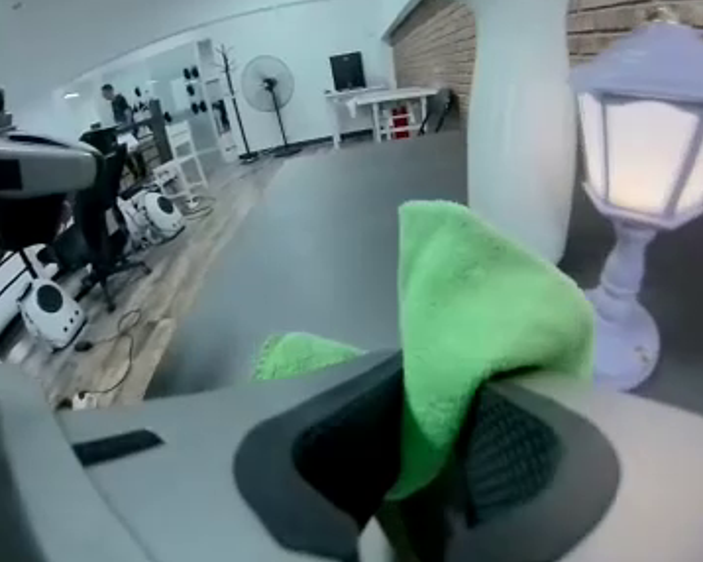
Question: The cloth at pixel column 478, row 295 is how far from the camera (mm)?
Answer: Looking through the camera, the cloth at pixel column 478, row 295 is about 93 millimeters away.

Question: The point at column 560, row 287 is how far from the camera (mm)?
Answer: Looking through the camera, the point at column 560, row 287 is about 87 millimeters away.

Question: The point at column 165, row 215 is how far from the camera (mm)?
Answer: Looking through the camera, the point at column 165, row 215 is about 2512 millimeters away.

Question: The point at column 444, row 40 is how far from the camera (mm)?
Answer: Looking through the camera, the point at column 444, row 40 is about 1362 millimeters away.

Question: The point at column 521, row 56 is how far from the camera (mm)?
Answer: Looking through the camera, the point at column 521, row 56 is about 128 millimeters away.

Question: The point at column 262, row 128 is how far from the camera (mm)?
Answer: Looking through the camera, the point at column 262, row 128 is about 4213 millimeters away.

